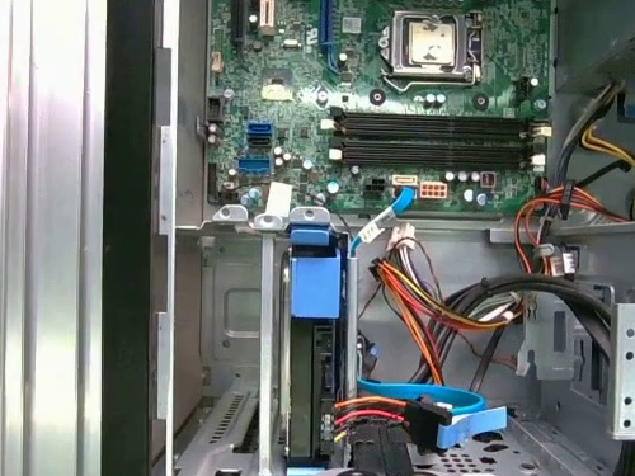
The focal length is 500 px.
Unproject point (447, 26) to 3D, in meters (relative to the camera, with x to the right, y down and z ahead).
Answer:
(0.095, -0.154, 0.364)

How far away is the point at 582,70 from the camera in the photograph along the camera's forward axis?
1.117 feet

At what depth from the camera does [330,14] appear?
0.362m

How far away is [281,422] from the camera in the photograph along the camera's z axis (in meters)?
0.229

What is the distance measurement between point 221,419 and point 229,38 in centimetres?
26.3

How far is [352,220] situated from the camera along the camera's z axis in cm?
37.5

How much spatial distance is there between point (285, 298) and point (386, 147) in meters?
0.173

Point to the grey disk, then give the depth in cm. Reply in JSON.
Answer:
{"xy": [316, 364], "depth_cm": 22.7}

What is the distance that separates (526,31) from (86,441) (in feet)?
1.484

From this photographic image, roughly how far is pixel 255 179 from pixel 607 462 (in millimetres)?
288

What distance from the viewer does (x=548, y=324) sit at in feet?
1.054

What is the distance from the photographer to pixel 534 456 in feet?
0.957

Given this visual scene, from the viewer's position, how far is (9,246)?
38.5 centimetres

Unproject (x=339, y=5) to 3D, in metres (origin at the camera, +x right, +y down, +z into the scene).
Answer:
(0.017, -0.170, 0.372)

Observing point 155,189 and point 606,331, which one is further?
point 606,331

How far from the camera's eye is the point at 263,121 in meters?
0.369

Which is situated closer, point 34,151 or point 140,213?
point 140,213

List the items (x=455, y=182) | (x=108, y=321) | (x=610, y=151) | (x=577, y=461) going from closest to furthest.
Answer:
1. (x=108, y=321)
2. (x=577, y=461)
3. (x=610, y=151)
4. (x=455, y=182)
